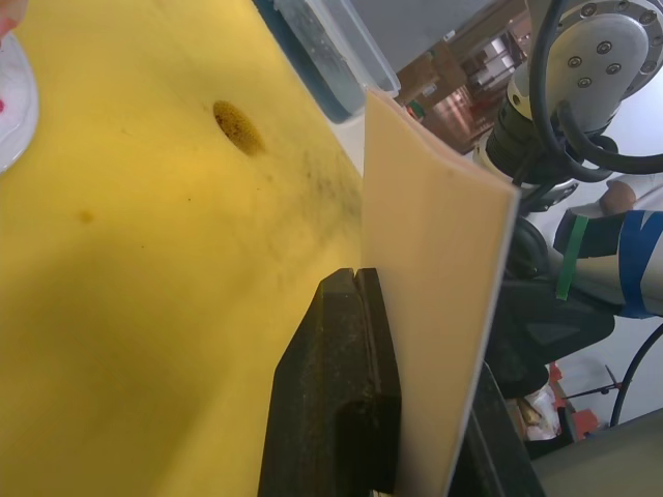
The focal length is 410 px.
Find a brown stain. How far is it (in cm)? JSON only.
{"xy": [233, 121], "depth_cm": 25.0}
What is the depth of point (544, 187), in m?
0.26
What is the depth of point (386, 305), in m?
0.07
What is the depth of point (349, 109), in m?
0.44
